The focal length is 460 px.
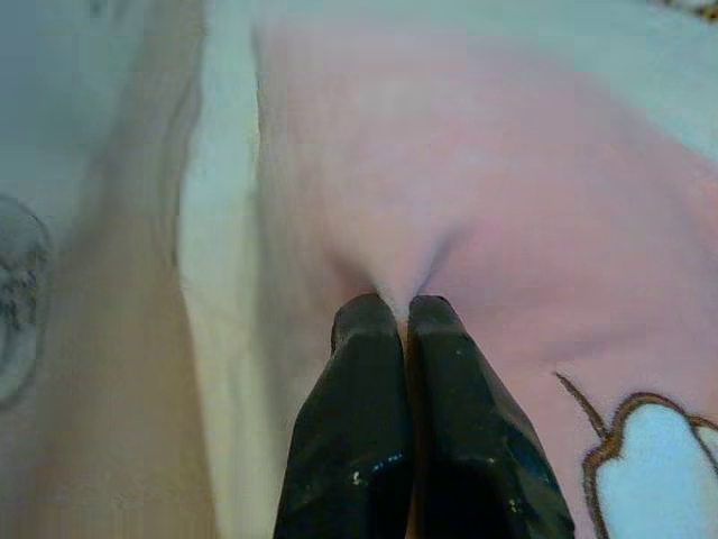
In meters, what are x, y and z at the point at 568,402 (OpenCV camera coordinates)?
(0.053, 0.034, 0.118)

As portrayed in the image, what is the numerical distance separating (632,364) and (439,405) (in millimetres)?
89

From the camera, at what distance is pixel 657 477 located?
11.3 centimetres

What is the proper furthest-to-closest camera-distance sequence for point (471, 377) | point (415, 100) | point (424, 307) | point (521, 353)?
point (415, 100) > point (521, 353) > point (424, 307) > point (471, 377)

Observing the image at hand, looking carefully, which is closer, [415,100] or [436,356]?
[436,356]

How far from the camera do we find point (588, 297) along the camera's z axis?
0.428 feet

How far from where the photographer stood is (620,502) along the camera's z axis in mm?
109

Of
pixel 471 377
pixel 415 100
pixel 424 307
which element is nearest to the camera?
pixel 471 377

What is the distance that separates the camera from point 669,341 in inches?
5.26

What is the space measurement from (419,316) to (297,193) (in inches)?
2.73

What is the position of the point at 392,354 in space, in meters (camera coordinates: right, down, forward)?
(0.005, 0.013, 0.073)

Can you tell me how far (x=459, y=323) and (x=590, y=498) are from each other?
0.063 meters

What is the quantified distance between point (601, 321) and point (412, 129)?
0.082 m

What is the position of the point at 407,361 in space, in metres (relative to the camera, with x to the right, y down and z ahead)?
(0.008, 0.016, 0.081)

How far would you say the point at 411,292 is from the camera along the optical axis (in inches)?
3.89

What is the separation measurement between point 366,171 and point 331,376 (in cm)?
8.5

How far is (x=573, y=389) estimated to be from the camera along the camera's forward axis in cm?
12.0

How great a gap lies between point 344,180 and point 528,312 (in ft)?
0.212

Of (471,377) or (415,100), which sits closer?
(471,377)

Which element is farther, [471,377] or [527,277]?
[527,277]

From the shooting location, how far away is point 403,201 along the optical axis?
0.129 meters

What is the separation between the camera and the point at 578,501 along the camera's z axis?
4.26 inches

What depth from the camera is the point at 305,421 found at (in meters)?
0.066
